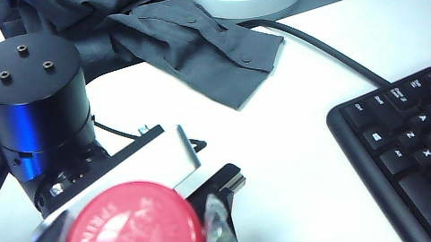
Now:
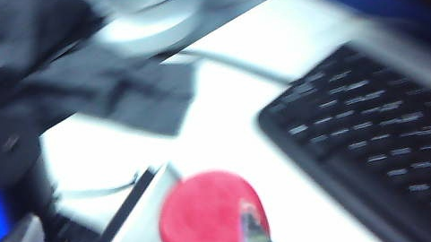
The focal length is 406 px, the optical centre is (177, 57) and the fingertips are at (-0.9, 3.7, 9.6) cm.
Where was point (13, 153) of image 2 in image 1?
[48, 76]
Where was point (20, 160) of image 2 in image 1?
[51, 83]
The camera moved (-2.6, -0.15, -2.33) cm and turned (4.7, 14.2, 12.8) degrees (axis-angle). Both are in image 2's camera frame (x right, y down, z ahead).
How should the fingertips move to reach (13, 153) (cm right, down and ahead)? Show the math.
Same point in image 1: (48, 76)
Lens distortion: small
Corrected for the turn = (48, 76) rotated by (-4.7, -14.2, -12.8) degrees = (-63, 158)
Shift in x = -63 - 13 = -76 px
Pixels from centre = -63 - 177 = -240 px
Depth = (focal length × move right - pixels from centre × move ahead) / shift = (406 × (-2.6) - (-240) × (-2.33)) / (-76) = (-1055.6 - 559.2) / (-76) = -1614.8 / (-76) = 21.2 cm
Right of the camera = (x - centre x) × depth / focal length = (13 - 177) × 21.2 / 406 = -8.6 cm
Down from the camera = (y - centre y) × depth / focal length = (153 - 57) × 21.2 / 406 = 5.0 cm
Offset = (right, down, depth) - fingertips = (-8.6, 5.0, 21.2) - (-0.9, 3.7, 9.6) = (-7.7, 1.3, 11.6) cm
Between the fingers? no
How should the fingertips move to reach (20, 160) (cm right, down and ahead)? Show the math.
Same point in image 1: (51, 83)
Lens distortion: small
Corrected for the turn = (51, 83) rotated by (-4.7, -14.2, -12.8) degrees = (-58, 165)
Shift in x = -58 - 20 = -78 px
Pixels from centre = -58 - 177 = -235 px
Depth = (focal length × move right - pixels from centre × move ahead) / shift = (406 × (-2.6) - (-235) × (-2.33)) / (-78) = (-1055.6 - 547.55) / (-78) = -1603.15 / (-78) = 20.6 cm
Right of the camera = (x - centre x) × depth / focal length = (20 - 177) × 20.6 / 406 = -8.0 cm
Down from the camera = (y - centre y) × depth / focal length = (160 - 57) × 20.6 / 406 = 5.2 cm
Offset = (right, down, depth) - fingertips = (-8.0, 5.2, 20.6) - (-0.9, 3.7, 9.6) = (-7.1, 1.5, 11.0) cm
Between the fingers? no
